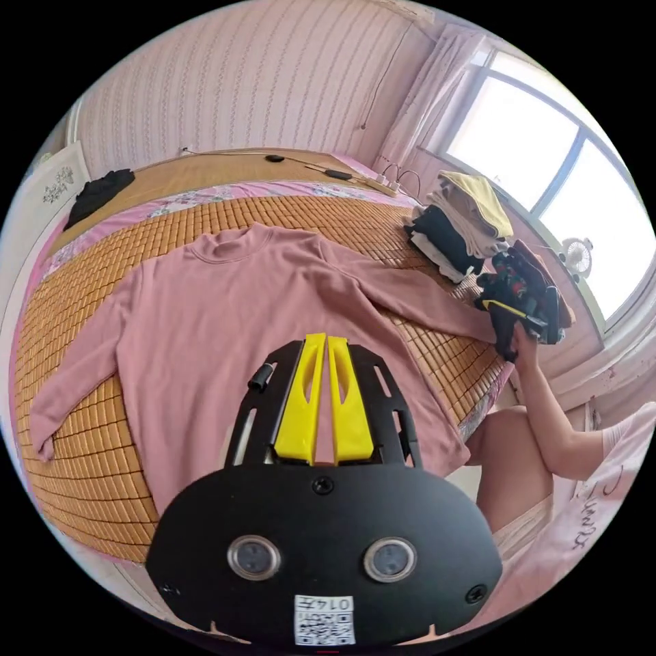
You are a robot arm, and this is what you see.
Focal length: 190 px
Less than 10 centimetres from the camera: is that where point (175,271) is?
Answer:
No.
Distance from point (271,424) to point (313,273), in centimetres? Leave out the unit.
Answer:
36
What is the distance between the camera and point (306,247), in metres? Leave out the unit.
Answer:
0.43
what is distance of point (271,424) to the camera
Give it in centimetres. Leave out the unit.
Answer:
7
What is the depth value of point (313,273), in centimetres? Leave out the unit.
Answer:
39
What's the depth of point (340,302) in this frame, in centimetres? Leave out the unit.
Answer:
36
